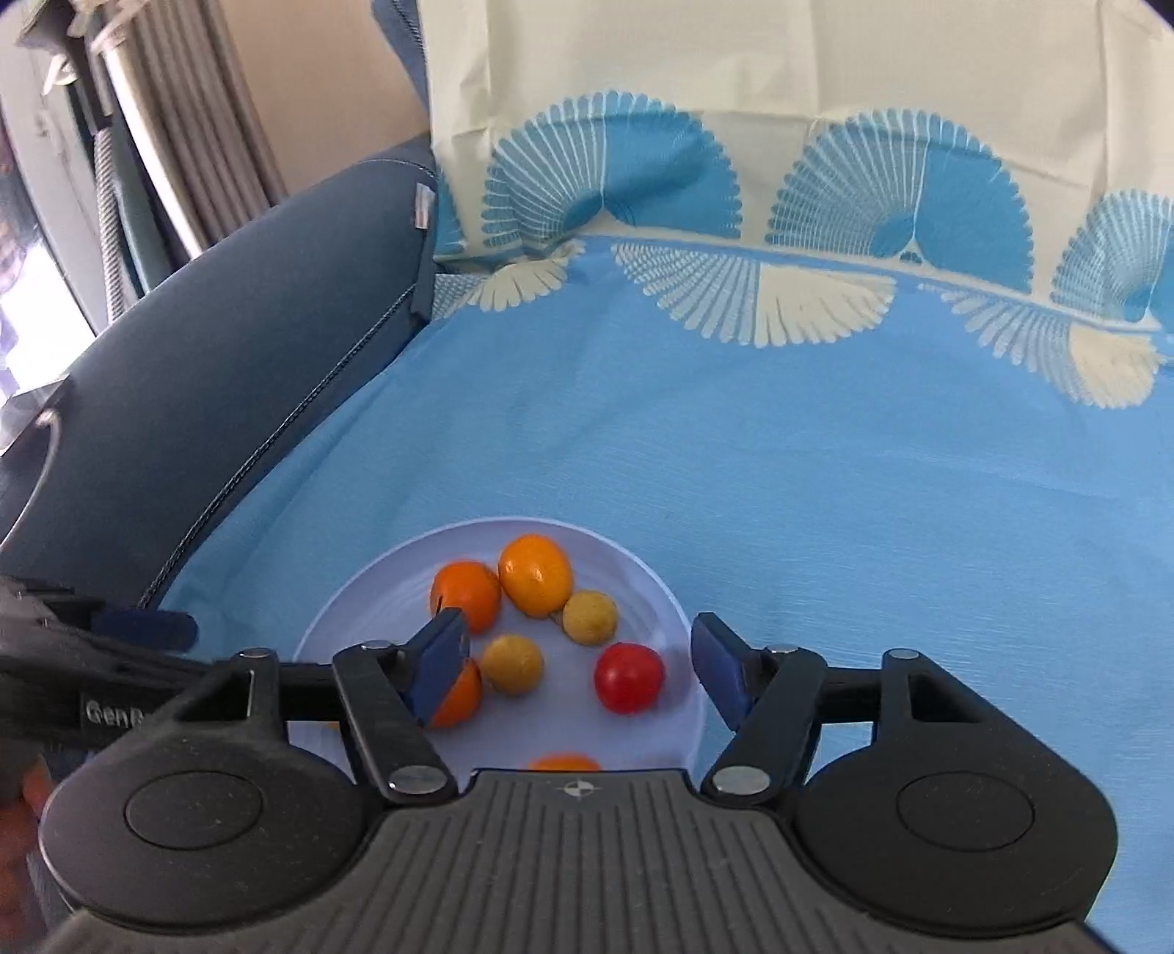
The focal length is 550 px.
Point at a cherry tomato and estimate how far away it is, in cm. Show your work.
Pixel: (629, 674)
Endpoints: (595, 667), (660, 689)
Apparent size = √((660 − 595)² + (689 − 667)²) = 69 px
Physical size ≈ 2.7 cm
Depth = focal length × physical size ÷ apparent size = 550 × 2.7 ÷ 69 = 21.5 cm
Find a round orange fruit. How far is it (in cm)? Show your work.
Pixel: (536, 574)
Endpoints: (514, 540), (558, 609)
Apparent size = √((558 − 514)² + (609 − 540)²) = 82 px
Physical size ≈ 3.8 cm
Depth = focal length × physical size ÷ apparent size = 550 × 3.8 ÷ 82 = 25.5 cm
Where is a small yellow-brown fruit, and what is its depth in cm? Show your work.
Pixel: (511, 664)
Endpoints: (491, 642), (534, 686)
Apparent size = √((534 − 491)² + (686 − 642)²) = 62 px
Physical size ≈ 2.6 cm
Depth = focal length × physical size ÷ apparent size = 550 × 2.6 ÷ 62 = 23.1 cm
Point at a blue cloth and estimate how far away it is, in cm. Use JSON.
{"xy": [862, 494], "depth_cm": 27.2}
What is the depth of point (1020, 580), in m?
0.212
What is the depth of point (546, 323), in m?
0.424
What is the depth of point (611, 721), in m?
0.211
